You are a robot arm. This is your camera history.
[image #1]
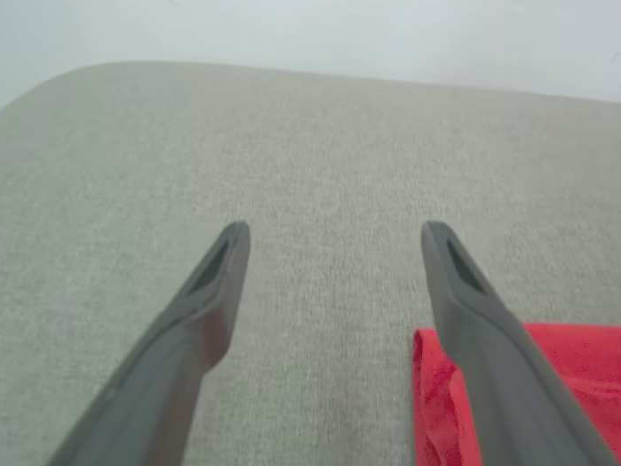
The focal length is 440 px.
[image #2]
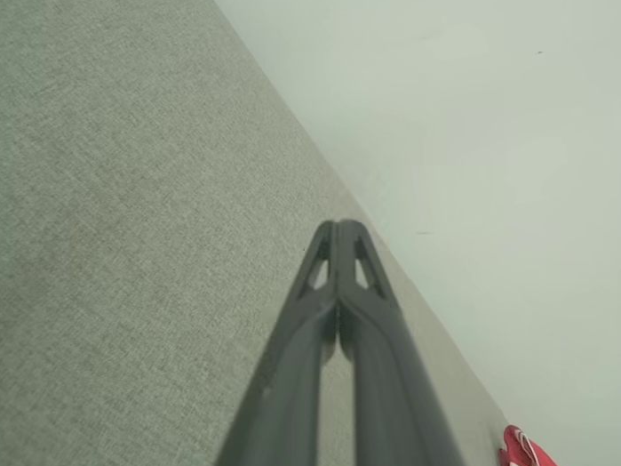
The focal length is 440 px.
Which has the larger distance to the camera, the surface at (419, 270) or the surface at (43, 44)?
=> surface at (419, 270)
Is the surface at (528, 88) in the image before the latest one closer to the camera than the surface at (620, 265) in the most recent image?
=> yes
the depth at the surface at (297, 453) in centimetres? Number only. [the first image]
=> 16.7
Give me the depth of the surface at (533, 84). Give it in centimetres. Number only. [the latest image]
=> 48.6
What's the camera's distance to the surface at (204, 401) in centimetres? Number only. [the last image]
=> 19.7
